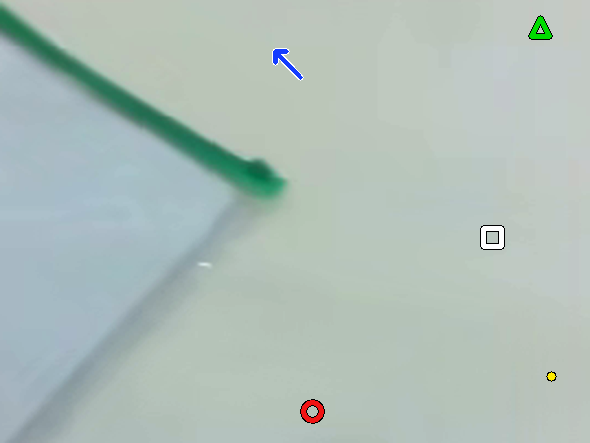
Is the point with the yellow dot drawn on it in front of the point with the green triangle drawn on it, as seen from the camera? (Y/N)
Y
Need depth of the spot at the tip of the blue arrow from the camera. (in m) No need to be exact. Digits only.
0.60
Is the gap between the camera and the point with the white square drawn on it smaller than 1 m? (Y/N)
Y
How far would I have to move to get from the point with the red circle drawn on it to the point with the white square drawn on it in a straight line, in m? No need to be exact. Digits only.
0.11
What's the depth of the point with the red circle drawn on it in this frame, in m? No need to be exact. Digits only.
0.51
